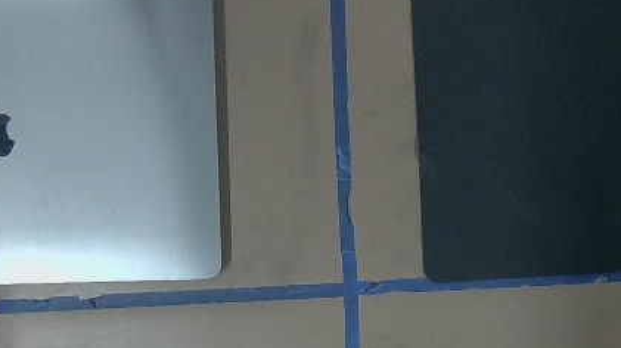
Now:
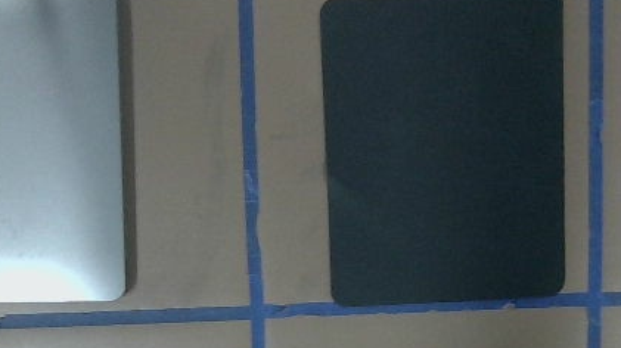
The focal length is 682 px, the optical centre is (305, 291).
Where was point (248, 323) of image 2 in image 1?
[342, 300]
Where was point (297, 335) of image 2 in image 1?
[390, 311]
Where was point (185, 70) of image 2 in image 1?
[279, 48]
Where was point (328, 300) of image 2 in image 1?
[420, 276]
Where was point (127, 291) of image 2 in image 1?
[222, 269]
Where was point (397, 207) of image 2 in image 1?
[490, 182]
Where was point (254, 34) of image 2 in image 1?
[347, 12]
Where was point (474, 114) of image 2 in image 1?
[565, 88]
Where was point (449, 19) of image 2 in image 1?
out of view
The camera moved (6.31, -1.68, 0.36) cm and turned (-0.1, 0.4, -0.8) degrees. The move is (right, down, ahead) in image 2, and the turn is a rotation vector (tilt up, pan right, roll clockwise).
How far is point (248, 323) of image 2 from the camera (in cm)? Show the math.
Match in image 1: (342, 300)
Lens distortion: small
With the camera's turn undone = (342, 300) rotated by (0.1, -0.4, 0.8) degrees = (337, 299)
Shift in x = 337 - 248 = 89 px
Pixels from centre = 337 - 305 = 32 px
Depth = (focal length * move right - pixels from centre * move ahead) / shift = (682 * 6.31 - 32 * 0.36) / 89 = (4303.42 - 11.52) / 89 = 4291.9 / 89 = 48.2 cm
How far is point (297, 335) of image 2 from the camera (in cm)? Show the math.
Match in image 1: (390, 311)
Lens distortion: small
With the camera's turn undone = (390, 311) rotated by (0.1, -0.4, 0.8) degrees = (385, 311)
Shift in x = 385 - 297 = 88 px
Pixels from centre = 385 - 305 = 80 px
Depth = (focal length * move right - pixels from centre * move ahead) / shift = (682 * 6.31 - 80 * 0.36) / 88 = (4303.42 - 28.8) / 88 = 4274.62 / 88 = 48.6 cm
